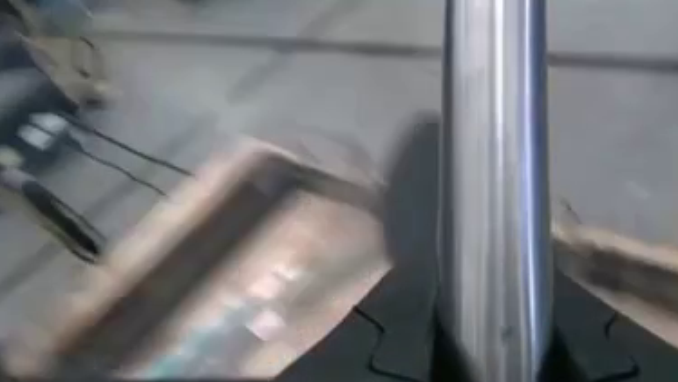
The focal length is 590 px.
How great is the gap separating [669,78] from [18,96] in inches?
72.25

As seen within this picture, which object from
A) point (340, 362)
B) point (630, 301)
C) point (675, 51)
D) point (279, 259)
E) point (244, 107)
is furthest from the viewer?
point (244, 107)

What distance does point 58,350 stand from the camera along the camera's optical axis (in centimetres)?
58.8

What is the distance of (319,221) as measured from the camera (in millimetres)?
570

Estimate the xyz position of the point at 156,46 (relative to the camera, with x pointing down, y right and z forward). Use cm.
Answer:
(-104.2, -129.1, 434.8)

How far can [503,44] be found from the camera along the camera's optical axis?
0.075 meters

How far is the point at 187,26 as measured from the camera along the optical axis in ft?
14.577

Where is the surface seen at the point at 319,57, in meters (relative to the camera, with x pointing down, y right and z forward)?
(-0.699, -0.095, 3.072)

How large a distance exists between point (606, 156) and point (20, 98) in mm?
1513

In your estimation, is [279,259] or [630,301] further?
[279,259]

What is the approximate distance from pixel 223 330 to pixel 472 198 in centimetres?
47.0

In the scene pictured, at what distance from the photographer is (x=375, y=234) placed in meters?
0.517

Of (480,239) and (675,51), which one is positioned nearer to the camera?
(480,239)

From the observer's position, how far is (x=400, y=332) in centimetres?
6.9

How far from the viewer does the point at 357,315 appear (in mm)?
75

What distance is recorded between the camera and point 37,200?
4.339ft

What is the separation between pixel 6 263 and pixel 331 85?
1574 millimetres
